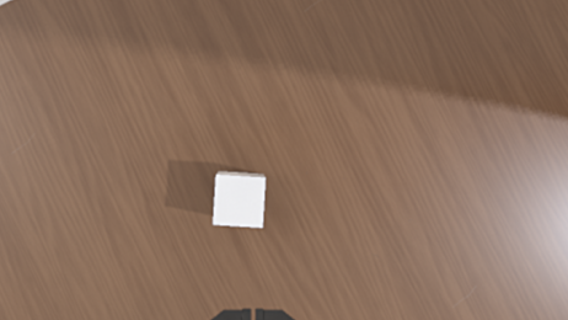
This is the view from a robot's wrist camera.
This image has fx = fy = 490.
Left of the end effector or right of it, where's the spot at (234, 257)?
left
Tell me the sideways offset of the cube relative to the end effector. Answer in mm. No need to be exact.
left 7 millimetres
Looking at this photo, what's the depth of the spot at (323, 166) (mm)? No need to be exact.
292 millimetres
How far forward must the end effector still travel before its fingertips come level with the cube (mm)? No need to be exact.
132 millimetres
